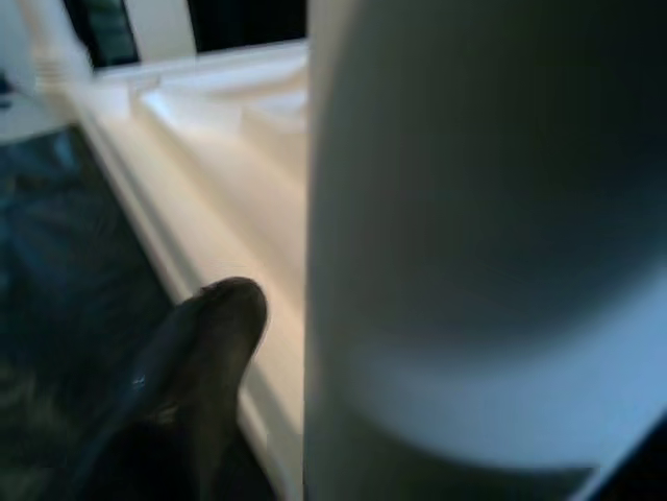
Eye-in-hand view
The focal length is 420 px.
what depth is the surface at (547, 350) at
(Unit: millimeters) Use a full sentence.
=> By my estimate, the surface at (547, 350) is 65 mm from the camera.
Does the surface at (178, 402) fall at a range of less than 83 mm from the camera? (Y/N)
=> Y.
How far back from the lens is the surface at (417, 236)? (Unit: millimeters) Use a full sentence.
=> Looking through the camera, the surface at (417, 236) is about 70 mm away.
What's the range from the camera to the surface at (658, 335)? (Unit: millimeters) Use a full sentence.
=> Looking through the camera, the surface at (658, 335) is about 63 mm away.
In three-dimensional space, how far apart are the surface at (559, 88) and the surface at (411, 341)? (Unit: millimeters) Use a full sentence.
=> The segment joining the surface at (559, 88) and the surface at (411, 341) has a length of 45 mm.
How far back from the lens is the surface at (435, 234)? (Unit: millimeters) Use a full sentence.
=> Relative to the camera, the surface at (435, 234) sits at a depth of 67 mm.
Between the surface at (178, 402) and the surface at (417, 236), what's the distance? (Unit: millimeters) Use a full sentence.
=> The distance separating the surface at (178, 402) and the surface at (417, 236) is roughly 45 mm.
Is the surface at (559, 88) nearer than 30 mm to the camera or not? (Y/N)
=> N.
